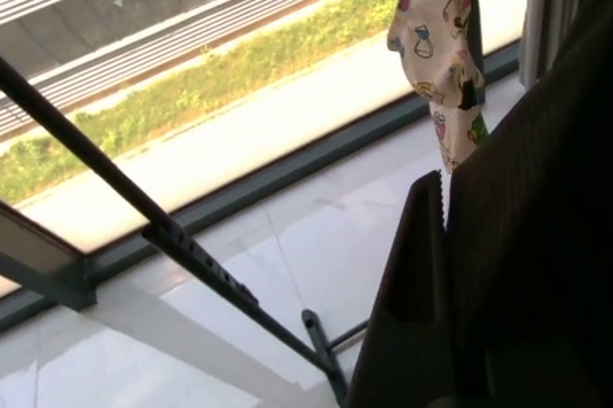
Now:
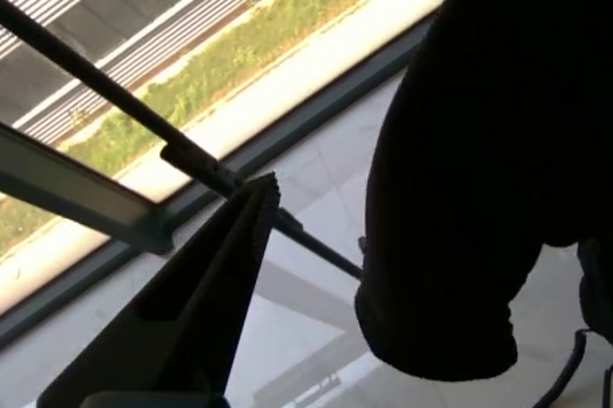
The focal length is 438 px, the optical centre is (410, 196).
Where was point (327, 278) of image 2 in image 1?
[265, 347]
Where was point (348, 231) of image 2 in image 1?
[290, 300]
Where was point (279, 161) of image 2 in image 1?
[229, 222]
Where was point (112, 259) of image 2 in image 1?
[16, 312]
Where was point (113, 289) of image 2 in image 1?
[13, 344]
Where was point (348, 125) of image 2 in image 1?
[300, 194]
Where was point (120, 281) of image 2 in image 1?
[23, 335]
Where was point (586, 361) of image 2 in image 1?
out of view
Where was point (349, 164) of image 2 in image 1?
[298, 233]
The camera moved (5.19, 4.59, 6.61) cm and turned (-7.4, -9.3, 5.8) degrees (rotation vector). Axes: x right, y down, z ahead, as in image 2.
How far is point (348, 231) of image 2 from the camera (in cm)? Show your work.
In image 1: (290, 300)
Lens distortion: small
Without the rotation = (290, 300) rotated by (7.4, 9.3, -5.8) degrees = (373, 247)
Disparity in x = 373 − 348 = 25 px
Pixels from centre = 373 − 410 = -37 px
Depth = (focal length × move right − pixels from centre × move ahead) ÷ disparity = (438 × 5.19 − (-37) × 6.61) ÷ 25 = (2273.22 − (-244.57)) ÷ 25 = 2517.79 ÷ 25 = 100.7 cm
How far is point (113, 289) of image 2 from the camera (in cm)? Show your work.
In image 1: (13, 344)
Lens distortion: small
Without the rotation = (13, 344) rotated by (7.4, 9.3, -5.8) degrees = (149, 300)
Disparity in x = 149 − 113 = 36 px
Pixels from centre = 149 − 410 = -261 px
Depth = (focal length × move right − pixels from centre × move ahead) ÷ disparity = (438 × 5.19 − (-261) × 6.61) ÷ 36 = (2273.22 − (-1725.21)) ÷ 36 = 3998.43 ÷ 36 = 111.1 cm
